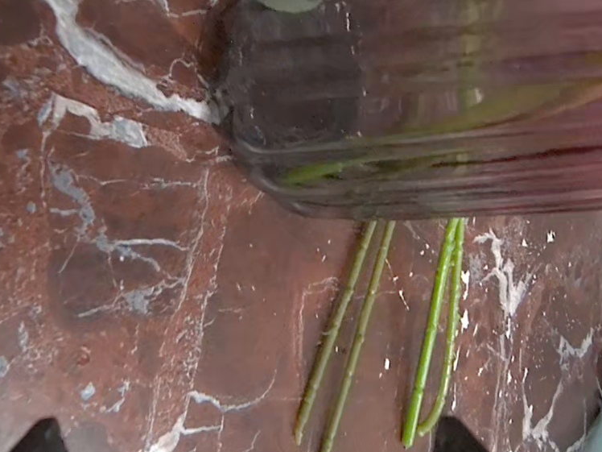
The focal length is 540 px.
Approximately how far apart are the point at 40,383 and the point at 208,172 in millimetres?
83

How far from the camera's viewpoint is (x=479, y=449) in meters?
0.09

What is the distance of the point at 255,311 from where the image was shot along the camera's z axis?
22.4 cm

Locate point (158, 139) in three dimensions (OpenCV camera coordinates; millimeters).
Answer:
(-49, -28, 180)

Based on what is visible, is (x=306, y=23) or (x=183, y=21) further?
(x=183, y=21)

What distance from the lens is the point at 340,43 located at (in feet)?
0.50

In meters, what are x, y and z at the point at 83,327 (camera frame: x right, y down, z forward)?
(-0.068, 0.029, 0.169)

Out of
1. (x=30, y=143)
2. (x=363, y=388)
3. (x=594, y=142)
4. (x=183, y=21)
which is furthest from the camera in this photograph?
(x=363, y=388)

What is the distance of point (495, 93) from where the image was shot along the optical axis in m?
0.13

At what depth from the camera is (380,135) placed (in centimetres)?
15.4

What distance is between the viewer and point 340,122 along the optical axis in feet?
0.52

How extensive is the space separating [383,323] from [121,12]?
0.638ft

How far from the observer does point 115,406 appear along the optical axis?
7.13 inches

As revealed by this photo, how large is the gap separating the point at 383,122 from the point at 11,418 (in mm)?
131

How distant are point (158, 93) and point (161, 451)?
116 millimetres

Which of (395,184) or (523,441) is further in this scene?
(523,441)

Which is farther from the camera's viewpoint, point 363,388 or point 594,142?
point 363,388

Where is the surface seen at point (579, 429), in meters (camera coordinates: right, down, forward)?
(0.243, 0.161, 0.537)

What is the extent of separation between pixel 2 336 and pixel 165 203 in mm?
62

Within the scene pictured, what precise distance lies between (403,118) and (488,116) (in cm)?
2.2

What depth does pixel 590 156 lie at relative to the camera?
0.427ft

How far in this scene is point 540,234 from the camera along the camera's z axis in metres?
0.44

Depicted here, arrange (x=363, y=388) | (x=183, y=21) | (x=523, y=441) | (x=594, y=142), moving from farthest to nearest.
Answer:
(x=523, y=441), (x=363, y=388), (x=183, y=21), (x=594, y=142)
